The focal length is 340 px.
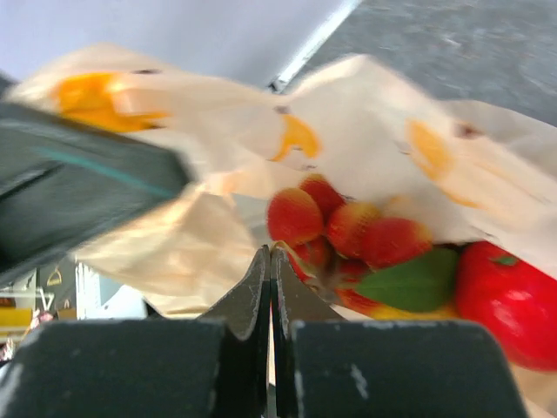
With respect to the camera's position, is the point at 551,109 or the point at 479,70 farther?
the point at 479,70

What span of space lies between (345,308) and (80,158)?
0.17 metres

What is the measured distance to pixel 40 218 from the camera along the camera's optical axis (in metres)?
0.10

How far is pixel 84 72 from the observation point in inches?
3.81

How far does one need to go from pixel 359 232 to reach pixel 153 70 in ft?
0.49

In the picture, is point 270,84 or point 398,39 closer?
point 398,39

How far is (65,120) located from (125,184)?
24mm

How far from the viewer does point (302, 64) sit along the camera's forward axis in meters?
0.44

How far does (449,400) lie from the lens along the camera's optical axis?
2.9cm

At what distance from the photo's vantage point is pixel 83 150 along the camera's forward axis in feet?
0.30

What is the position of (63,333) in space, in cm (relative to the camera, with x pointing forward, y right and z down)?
(3.3, -2.1, 1.2)

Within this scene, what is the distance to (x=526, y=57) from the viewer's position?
26.3cm

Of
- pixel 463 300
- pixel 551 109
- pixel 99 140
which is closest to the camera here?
pixel 99 140

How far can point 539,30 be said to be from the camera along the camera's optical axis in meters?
0.26

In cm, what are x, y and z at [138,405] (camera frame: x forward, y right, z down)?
(2.9, -1.2, 1.7)

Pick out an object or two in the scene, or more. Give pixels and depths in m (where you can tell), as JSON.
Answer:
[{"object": "bag", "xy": [374, 131]}, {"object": "berries", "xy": [348, 226], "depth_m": 0.213}]

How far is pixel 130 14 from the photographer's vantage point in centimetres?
39.8

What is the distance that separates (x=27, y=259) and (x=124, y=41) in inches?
15.74
